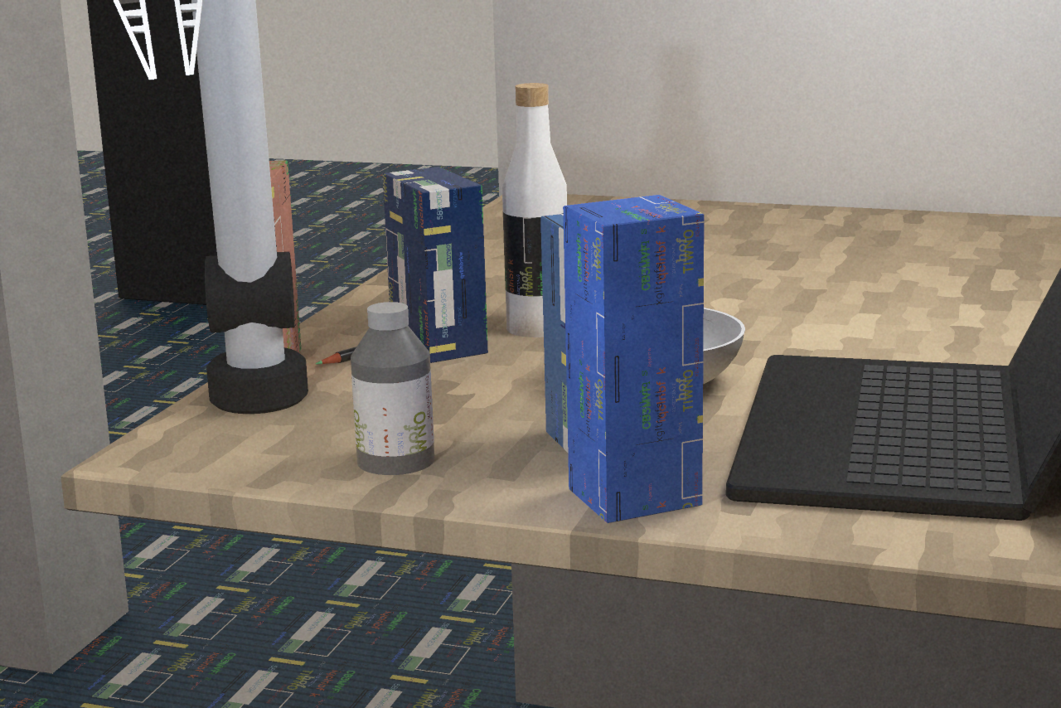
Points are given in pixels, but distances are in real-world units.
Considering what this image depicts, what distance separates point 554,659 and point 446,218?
1065mm

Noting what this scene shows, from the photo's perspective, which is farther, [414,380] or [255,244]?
[255,244]

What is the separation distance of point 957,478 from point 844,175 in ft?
2.971

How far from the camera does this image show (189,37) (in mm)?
4205

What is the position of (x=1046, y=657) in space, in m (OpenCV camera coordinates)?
(0.660, 0.388, 2.115)

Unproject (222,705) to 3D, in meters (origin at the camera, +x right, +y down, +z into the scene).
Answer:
(-0.449, 0.513, 2.407)

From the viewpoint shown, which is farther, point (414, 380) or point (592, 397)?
point (414, 380)

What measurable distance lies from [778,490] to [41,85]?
157.2 cm

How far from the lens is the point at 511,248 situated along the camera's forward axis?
1.532m

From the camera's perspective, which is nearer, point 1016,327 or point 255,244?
point 255,244

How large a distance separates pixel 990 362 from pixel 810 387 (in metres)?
0.193

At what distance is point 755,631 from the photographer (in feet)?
7.341

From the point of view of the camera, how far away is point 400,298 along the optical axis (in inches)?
60.05

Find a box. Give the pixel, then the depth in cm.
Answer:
(634, 355), 110.6 cm

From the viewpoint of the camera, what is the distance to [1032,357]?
1309 millimetres

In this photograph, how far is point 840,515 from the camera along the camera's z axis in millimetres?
1139

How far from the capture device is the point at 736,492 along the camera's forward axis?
116.2cm

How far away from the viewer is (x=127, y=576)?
2.833 meters
